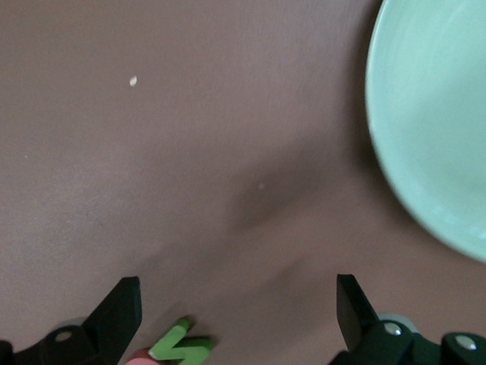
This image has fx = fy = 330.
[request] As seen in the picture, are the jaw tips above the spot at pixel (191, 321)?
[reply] yes
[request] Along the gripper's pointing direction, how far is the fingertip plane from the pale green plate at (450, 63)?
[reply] 3 centimetres
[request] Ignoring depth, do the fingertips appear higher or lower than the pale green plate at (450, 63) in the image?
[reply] lower
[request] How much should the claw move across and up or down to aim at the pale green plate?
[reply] 12 centimetres right / 11 centimetres up
